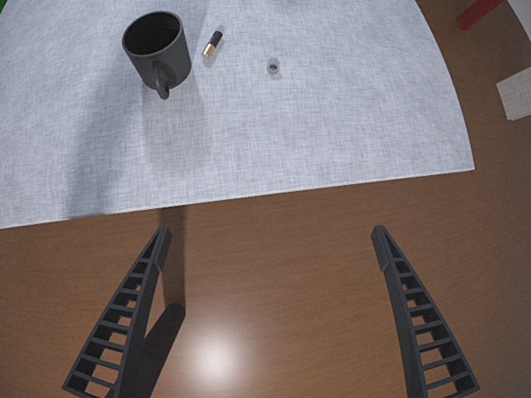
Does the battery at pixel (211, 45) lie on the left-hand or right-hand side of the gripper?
left
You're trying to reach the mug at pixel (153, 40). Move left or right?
left
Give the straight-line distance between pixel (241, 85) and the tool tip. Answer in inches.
10.9
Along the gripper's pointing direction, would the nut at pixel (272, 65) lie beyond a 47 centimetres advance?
No.
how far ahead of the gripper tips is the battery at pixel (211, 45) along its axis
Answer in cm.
30.7
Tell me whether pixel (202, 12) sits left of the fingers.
Yes.
